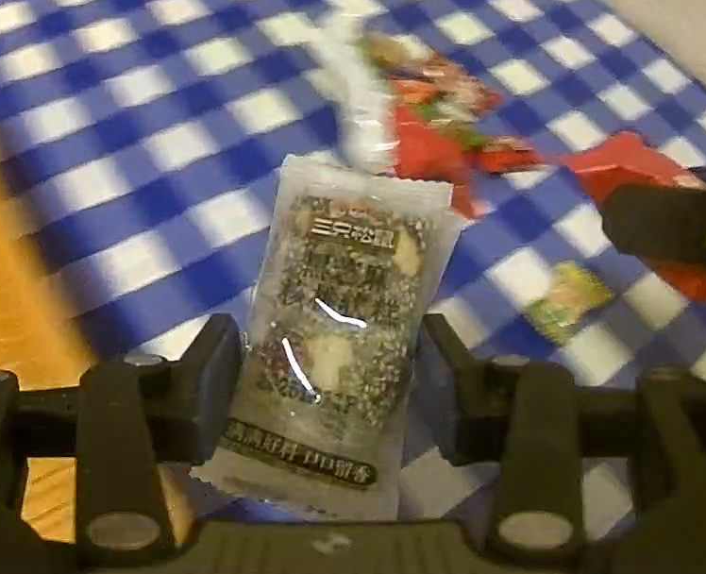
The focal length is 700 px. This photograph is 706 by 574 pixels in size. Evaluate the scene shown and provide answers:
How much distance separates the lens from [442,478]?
0.986 feet

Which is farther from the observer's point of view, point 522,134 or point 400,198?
point 522,134

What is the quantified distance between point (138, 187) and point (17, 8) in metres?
0.182

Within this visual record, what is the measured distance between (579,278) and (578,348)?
0.042m

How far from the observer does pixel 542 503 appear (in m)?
0.070

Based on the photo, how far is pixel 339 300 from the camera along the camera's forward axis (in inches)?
5.94

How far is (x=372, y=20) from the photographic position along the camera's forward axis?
0.446 meters

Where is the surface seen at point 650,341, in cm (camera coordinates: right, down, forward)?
(15.6, 3.3, 34.9)

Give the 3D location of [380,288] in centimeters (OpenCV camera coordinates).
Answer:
(0.6, 0.0, 15.1)

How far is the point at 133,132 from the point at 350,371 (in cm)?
27.5

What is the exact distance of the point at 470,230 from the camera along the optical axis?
0.370 meters

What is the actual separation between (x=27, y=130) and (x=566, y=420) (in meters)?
0.361

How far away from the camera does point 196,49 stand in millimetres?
412

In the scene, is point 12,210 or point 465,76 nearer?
point 12,210

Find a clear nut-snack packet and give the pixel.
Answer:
[340, 317]

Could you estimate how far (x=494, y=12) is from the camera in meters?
0.468

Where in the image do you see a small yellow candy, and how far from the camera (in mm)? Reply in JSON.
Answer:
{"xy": [566, 298], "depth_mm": 354}

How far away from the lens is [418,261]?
153mm

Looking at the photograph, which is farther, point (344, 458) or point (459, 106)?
point (459, 106)
